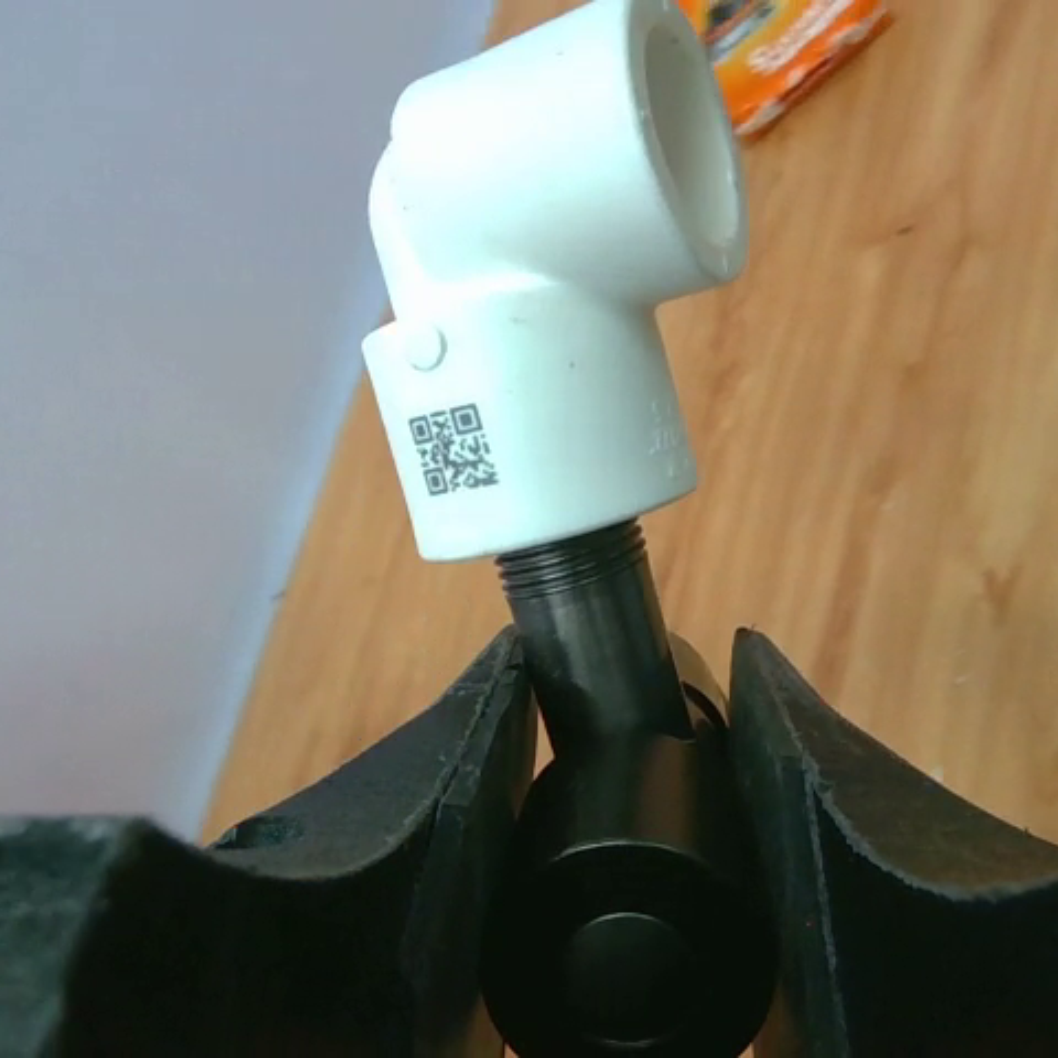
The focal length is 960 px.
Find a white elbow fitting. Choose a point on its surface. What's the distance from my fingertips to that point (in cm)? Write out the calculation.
Where the fingertips would meet: pixel (634, 650), depth ≈ 14.9 cm
White elbow fitting: pixel (558, 214), depth ≈ 10.1 cm
Forward = object depth - fingertip depth = 10.1 - 14.9 = -4.8 cm
Right of the fingertips ≈ -0.7 cm
Down from the fingertips ≈ -5.2 cm
Straight-line distance = √(forward² + right² + down²) = √((-4.8)² + (-0.7)² + (-5.2)²) = 7.1 cm
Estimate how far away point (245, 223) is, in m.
0.667
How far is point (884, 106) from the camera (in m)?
0.483
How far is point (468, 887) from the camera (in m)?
0.088
